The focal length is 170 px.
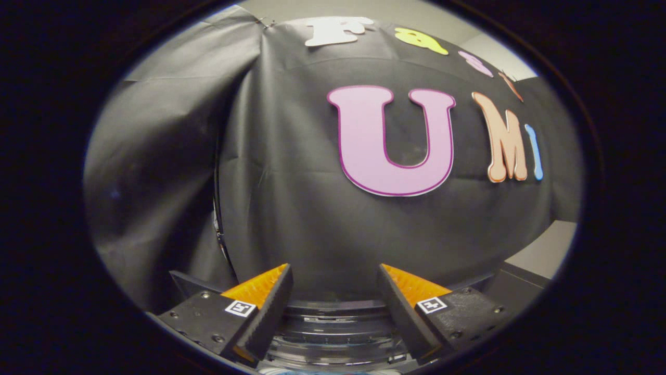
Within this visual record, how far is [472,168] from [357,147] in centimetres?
29.9

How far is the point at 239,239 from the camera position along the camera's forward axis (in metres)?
0.275

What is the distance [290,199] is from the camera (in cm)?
35.9

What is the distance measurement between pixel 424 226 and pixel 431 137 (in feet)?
0.778

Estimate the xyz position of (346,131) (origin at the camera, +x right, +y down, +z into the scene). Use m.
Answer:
(0.021, -0.158, 0.352)

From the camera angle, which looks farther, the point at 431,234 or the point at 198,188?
the point at 431,234

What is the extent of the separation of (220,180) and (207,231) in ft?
0.416

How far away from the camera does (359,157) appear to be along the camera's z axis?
357mm

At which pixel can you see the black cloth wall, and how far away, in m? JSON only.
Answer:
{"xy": [291, 208], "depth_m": 0.359}

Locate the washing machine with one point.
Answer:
[335, 333]

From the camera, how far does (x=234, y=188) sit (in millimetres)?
276

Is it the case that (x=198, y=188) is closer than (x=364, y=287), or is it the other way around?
(x=198, y=188)

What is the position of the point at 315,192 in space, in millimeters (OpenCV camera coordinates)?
(-48, -5, 364)

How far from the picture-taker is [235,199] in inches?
10.84

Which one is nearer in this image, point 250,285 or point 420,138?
point 250,285

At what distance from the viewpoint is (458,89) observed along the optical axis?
0.294 m

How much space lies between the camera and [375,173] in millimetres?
357

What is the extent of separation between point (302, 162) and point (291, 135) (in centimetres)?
7.8

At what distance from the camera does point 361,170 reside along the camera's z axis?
0.359 metres
